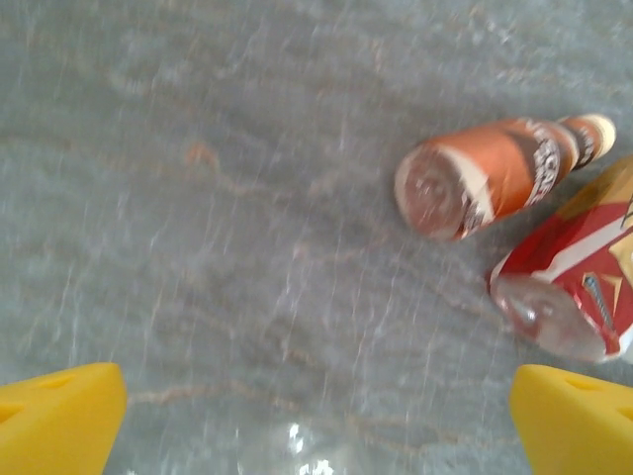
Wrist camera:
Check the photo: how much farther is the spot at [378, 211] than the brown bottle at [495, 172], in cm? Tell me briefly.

Estimated 5.1 cm.

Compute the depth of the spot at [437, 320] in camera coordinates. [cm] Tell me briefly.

Close to 24.7 cm.

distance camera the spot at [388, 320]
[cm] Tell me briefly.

23.9 cm.

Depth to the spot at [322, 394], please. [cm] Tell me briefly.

22.3 cm, roughly.

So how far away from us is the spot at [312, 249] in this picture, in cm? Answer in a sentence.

I'd say 23.5 cm.

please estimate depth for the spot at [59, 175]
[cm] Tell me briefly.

20.8 cm, roughly.

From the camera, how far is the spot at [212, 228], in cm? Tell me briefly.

About 22.3 cm.

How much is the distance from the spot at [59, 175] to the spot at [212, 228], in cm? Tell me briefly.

roughly 8.5 cm

